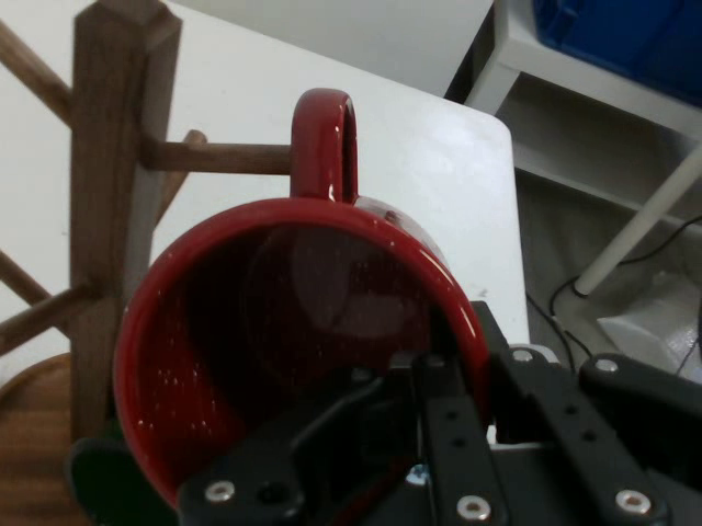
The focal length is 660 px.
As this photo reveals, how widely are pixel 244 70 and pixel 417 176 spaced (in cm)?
22.1

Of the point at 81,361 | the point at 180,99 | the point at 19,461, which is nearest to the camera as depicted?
the point at 81,361

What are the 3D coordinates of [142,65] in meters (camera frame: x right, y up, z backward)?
(-0.059, 0.055, -0.187)

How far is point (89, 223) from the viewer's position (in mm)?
236

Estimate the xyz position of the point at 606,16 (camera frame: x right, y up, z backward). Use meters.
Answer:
(0.443, 0.428, -1.167)

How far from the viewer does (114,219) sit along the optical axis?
23.1 cm

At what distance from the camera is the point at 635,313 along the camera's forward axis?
4.895ft

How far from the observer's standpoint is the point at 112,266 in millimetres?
247

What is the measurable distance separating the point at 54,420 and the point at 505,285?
41.8 centimetres

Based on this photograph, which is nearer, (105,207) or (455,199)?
(105,207)

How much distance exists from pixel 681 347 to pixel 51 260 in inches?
53.64

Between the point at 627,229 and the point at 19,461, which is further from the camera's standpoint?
the point at 627,229

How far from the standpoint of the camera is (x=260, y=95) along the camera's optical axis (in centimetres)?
70.6

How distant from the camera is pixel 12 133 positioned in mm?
565

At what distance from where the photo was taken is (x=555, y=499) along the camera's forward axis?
10.4cm

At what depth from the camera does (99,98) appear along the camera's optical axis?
0.199 metres

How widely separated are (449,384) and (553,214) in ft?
5.532

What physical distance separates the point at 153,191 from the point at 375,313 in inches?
3.56

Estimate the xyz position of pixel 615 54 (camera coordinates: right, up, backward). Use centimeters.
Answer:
(48.1, 38.0, -122.1)

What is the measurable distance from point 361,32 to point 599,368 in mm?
1124

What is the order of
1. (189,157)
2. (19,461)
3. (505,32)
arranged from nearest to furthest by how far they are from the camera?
(189,157)
(19,461)
(505,32)

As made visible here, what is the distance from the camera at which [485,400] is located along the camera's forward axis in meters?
0.157

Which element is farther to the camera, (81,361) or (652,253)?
(652,253)
